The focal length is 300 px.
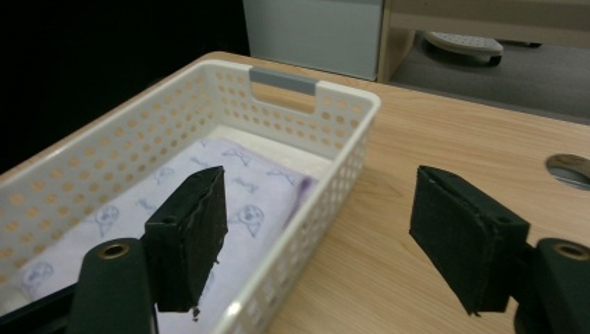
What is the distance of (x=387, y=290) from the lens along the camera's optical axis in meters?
0.22

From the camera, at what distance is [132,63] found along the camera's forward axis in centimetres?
97.7

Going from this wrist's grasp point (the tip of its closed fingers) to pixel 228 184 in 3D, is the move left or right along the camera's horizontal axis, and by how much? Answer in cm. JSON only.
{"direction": "left", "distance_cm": 6.7}

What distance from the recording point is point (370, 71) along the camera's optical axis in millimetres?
1413

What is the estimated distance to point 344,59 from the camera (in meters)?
1.41

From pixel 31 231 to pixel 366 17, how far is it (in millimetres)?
1321

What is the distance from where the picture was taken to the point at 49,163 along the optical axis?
0.24 m

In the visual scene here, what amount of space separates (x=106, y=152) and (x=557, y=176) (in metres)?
0.42

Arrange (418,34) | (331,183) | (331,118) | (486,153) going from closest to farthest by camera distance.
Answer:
1. (331,183)
2. (331,118)
3. (486,153)
4. (418,34)

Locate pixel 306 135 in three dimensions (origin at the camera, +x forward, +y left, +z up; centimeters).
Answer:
(31.9, -1.3, 3.3)

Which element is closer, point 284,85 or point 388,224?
point 388,224

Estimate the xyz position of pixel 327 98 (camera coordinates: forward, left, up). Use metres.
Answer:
(0.279, -0.031, 0.063)

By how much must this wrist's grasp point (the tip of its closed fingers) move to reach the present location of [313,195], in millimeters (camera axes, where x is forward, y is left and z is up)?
(71, -3, -11)

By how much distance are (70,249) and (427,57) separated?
182.4cm

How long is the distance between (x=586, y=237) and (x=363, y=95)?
20.7 cm

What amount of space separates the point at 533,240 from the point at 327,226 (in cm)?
16.3

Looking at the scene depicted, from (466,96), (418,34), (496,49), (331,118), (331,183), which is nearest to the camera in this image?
(331,183)

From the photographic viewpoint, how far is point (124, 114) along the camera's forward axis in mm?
276

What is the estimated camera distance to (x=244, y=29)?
4.549 feet

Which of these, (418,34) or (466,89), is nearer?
(466,89)

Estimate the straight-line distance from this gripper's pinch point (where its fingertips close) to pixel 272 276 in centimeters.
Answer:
8.4

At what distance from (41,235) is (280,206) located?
196 millimetres

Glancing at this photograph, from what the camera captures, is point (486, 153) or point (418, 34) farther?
point (418, 34)

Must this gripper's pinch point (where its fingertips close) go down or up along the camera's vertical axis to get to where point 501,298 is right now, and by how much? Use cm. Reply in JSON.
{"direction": "down", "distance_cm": 2.4}

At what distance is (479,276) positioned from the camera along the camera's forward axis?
0.224 feet

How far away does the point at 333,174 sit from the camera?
0.20m

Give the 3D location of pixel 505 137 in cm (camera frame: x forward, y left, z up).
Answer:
(32.7, -23.0, 3.2)
